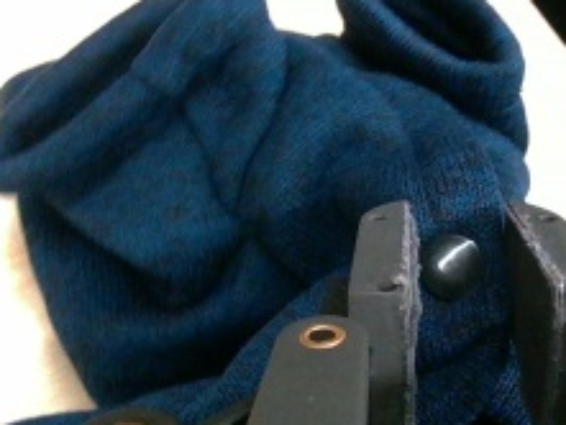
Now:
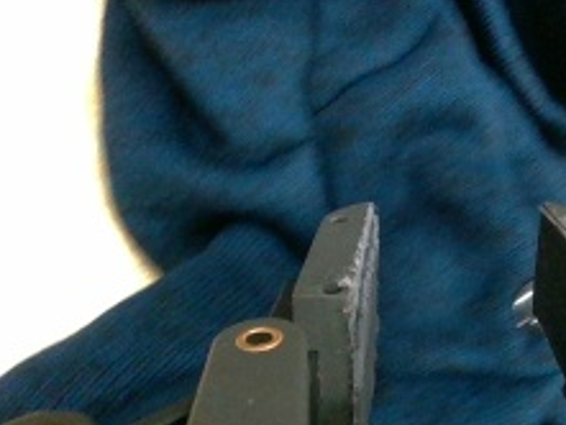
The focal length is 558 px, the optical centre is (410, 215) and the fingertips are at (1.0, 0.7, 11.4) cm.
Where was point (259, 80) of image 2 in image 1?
[172, 215]
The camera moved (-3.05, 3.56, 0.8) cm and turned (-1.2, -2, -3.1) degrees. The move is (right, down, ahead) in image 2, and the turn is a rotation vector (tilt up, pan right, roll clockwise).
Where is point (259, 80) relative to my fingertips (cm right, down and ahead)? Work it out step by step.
Match in image 1: (172, 215)
Lens distortion: small
Corrected for the turn = (172, 215) rotated by (1.2, 2, 3.1) degrees = (195, 191)
Disparity in y = 191 − 80 = 111 px
Pixels from centre = 191 − 215 = -24 px
Depth = (focal length × move down − pixels from centre × move ahead) ÷ disparity = (558 × 3.56 − (-24) × 0.8) ÷ 111 = (1986.48 − (-19.2)) ÷ 111 = 2005.68 ÷ 111 = 18.1 cm
Right of the camera = (x − centre x) × depth ÷ focal length = (259 − 410) × 18.1 ÷ 558 = -4.9 cm
Down from the camera = (y − centre y) × depth ÷ focal length = (80 − 215) × 18.1 ÷ 558 = -4.4 cm
Offset = (right, down, depth) − fingertips = (-4.9, -4.4, 18.1) − (1.0, 0.7, 11.4) = (-5.9, -5.1, 6.7) cm
Is that point where the fingertips would close? no
